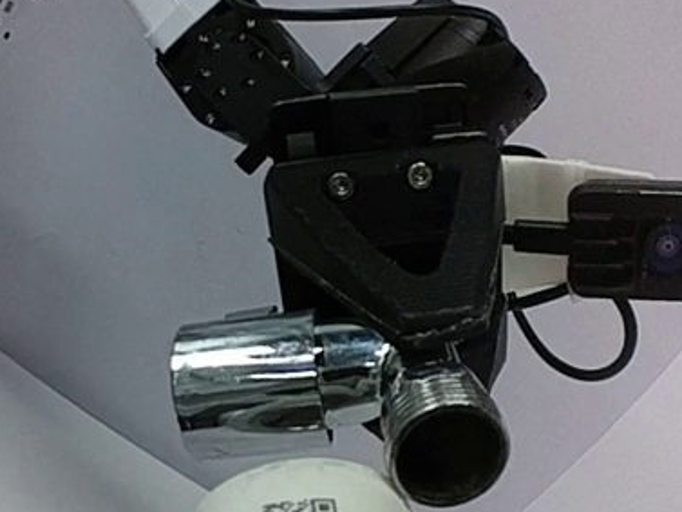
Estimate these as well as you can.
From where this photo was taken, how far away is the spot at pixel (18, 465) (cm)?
49.4 cm.
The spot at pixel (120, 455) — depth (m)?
0.623 m.
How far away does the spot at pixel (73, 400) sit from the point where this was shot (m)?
0.656 m.
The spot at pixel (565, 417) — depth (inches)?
30.7 in.
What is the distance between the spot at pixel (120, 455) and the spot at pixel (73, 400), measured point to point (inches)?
3.6 in.
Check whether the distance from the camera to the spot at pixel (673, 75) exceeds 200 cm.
No.
